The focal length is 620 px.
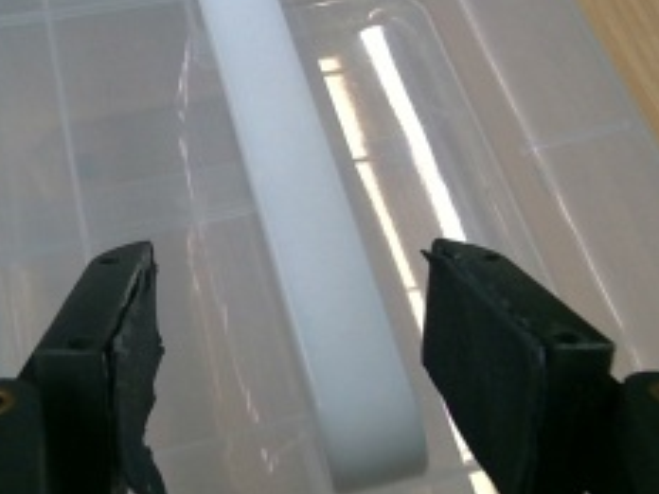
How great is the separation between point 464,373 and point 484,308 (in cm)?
1.2

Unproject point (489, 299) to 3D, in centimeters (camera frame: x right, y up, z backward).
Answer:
(2.1, -0.7, -8.7)

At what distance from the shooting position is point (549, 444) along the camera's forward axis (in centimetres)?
7.7

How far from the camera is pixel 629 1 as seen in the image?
43.2 centimetres

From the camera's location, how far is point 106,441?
0.070 m

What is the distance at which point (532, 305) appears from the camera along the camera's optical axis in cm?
8.4

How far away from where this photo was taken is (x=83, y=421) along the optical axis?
69mm

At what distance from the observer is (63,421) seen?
0.224 feet

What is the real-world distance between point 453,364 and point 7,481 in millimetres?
65

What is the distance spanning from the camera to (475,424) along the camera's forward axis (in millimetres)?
90

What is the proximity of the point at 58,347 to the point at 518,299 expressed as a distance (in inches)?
2.32

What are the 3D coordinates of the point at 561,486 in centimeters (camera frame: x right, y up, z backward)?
(2.8, -2.9, -7.9)

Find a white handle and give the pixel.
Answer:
(293, 171)

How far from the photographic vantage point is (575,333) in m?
0.077
